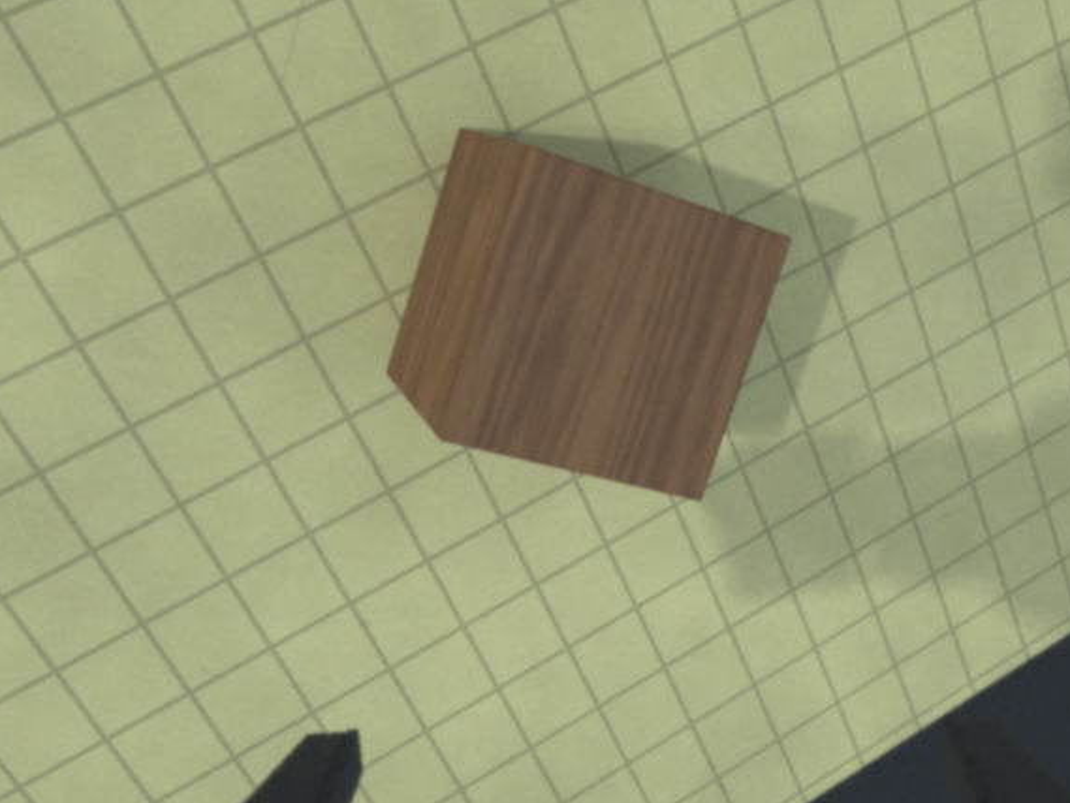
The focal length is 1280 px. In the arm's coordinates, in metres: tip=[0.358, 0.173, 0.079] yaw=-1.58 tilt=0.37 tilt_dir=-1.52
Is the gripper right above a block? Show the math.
Block: pixel (582, 318)
Where the gripper would land: (418, 436)
Offset right in the image ≈ 0.020 m
Offset up in the image ≈ 0.034 m
Image right, in the arm's axes = (cos(yaw), sin(yaw)) = (cos(-1.58), sin(-1.58)) = (-0.009, -1.000)
Image up, in the arm's axes = (-sin(yaw), cos(yaw)) = (1.000, -0.009)
Move = offset right * image right + offset up * image up = 0.020 * (-0.009, -1.000) + 0.034 * (1.000, -0.009) = (0.034, -0.020) m
Target = tip + move = (0.358, 0.173) + (0.034, -0.020) = (0.392, 0.153) m
Length of the move = sqrt(0.034^2 + (-0.020)^2) = 0.039 m
Lined up (within 0.02 m)? 0.039 >= 0.02, so no
